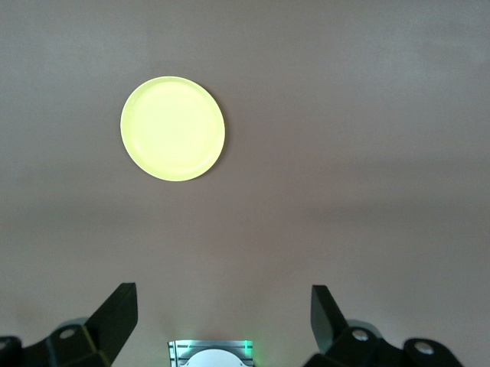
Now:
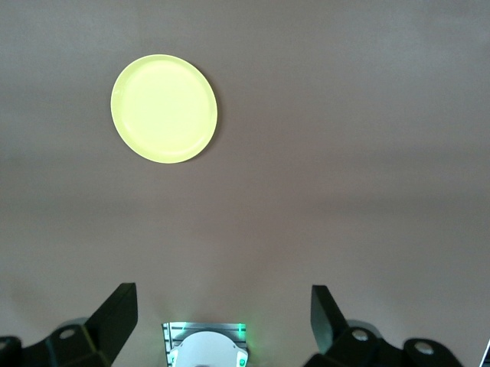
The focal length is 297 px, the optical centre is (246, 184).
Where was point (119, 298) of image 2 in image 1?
on the gripper
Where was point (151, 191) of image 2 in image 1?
[158, 208]
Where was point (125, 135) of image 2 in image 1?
[134, 154]
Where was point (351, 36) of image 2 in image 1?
[354, 57]
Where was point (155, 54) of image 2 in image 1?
[164, 76]
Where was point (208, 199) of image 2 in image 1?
[215, 215]
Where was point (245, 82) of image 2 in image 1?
[251, 102]
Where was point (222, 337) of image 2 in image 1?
[228, 355]
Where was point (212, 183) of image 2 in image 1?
[219, 200]
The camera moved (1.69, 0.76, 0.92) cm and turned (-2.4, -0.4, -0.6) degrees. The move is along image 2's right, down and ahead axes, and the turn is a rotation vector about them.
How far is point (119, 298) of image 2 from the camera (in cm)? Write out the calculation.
Same point in image 1: it moves with the camera, so can't triangulate
Depth ~ 13.0 cm
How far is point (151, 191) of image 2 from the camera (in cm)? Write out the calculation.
Same point in image 1: (158, 208)
Lens distortion: small
With the camera's turn undone = (158, 208) rotated by (2.4, 0.4, 0.6) degrees = (160, 195)
Disparity in x = 160 - 151 = 9 px, too small to triangulate
Depth ~ 58.3 cm
